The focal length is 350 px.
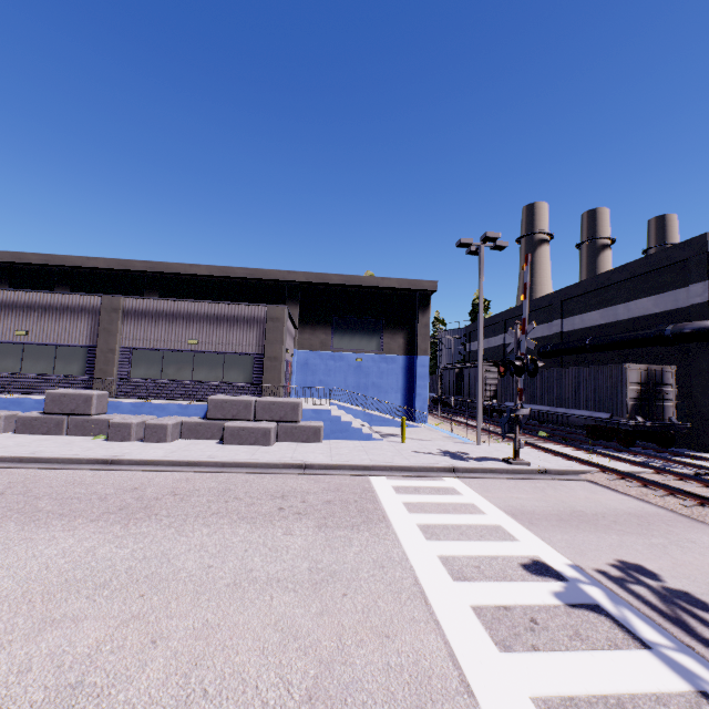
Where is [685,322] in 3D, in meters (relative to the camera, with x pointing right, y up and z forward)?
(16.47, 1.57, 17.66)

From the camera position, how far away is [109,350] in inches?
681

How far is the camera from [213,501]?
8422mm

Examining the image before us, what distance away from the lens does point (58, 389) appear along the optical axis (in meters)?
15.7

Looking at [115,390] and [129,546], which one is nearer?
[129,546]

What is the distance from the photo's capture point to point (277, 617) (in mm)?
4414

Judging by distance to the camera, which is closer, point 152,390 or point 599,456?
point 599,456

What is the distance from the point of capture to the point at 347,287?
2712 cm

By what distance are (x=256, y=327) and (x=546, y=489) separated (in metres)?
14.3

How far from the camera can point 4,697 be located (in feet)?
10.5

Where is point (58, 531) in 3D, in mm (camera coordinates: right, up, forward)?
(-5443, -3246, 6512)

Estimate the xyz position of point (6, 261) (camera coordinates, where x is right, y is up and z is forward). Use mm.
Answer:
(-23971, 6364, 24391)

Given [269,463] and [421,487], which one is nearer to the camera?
[421,487]

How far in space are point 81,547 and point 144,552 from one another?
43.0 inches

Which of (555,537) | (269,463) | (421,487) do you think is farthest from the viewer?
(269,463)

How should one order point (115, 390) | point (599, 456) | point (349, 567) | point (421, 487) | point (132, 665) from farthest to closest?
point (115, 390) > point (599, 456) > point (421, 487) > point (349, 567) > point (132, 665)

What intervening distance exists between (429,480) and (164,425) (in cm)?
1027

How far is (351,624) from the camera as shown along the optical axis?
4.35 metres

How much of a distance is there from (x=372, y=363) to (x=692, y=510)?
1966 centimetres

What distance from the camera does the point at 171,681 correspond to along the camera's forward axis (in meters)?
3.42

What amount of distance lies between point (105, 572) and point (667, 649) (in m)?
7.43

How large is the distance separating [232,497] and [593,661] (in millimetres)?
7408

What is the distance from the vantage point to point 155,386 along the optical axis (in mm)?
16078
